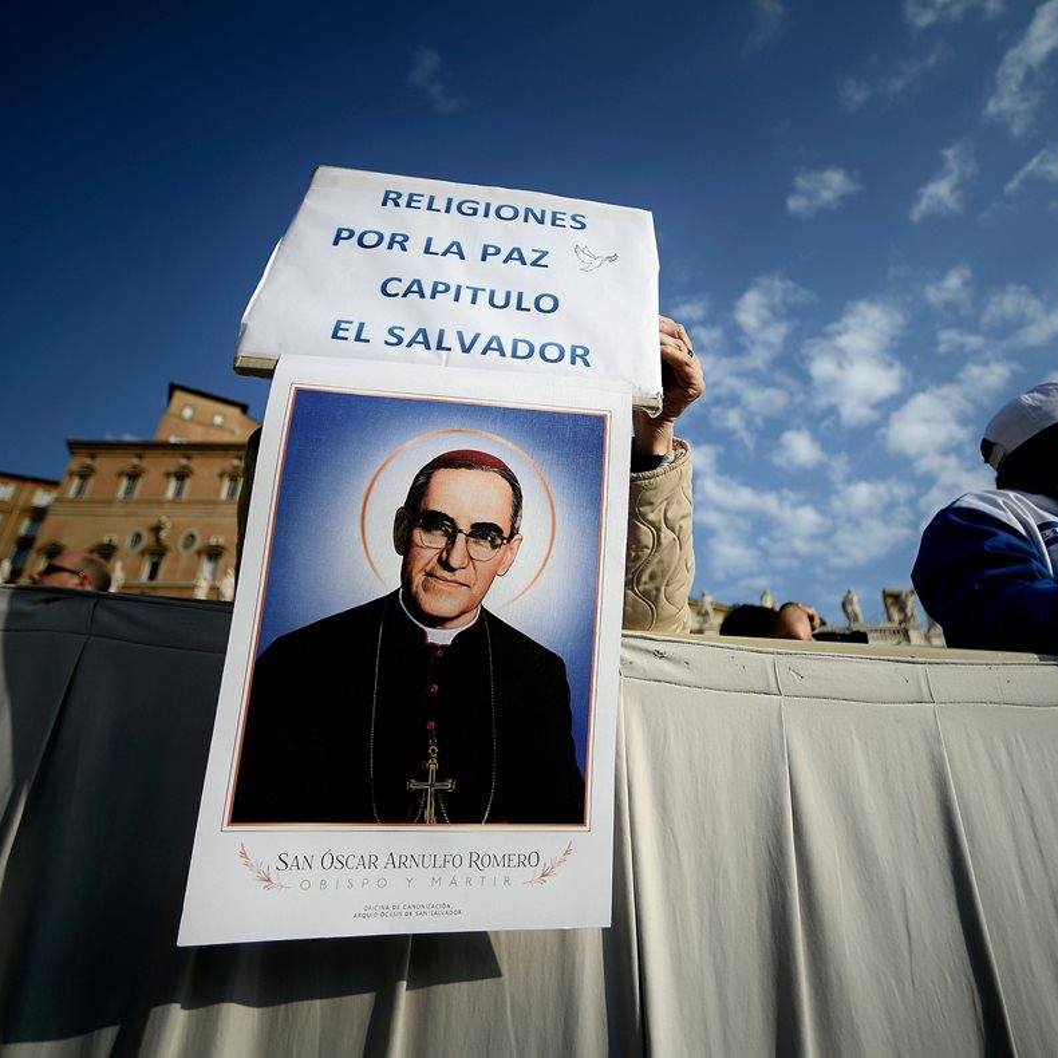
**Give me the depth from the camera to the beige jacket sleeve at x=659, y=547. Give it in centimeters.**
About 83.4 cm.

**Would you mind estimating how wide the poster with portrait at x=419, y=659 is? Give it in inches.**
About 11.4 in.

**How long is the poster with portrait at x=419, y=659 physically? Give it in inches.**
About 16.7 in.

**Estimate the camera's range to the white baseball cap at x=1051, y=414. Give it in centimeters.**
About 108.8 cm.

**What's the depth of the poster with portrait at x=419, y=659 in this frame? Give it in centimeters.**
About 57.0 cm.

